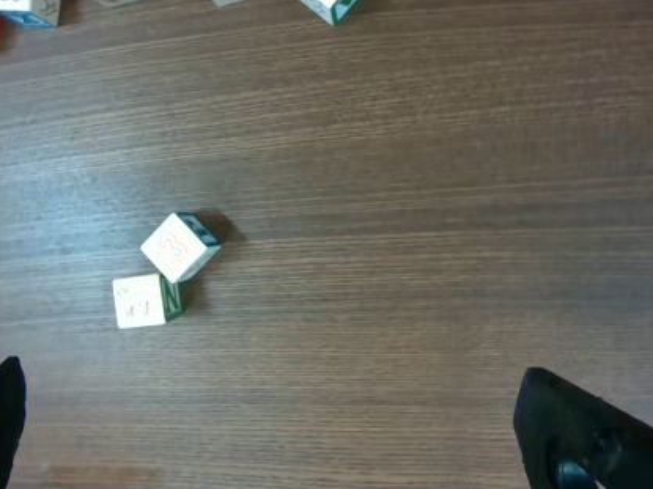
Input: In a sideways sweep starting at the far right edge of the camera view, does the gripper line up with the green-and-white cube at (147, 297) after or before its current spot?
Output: after
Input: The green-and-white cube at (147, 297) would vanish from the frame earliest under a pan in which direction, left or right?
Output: right
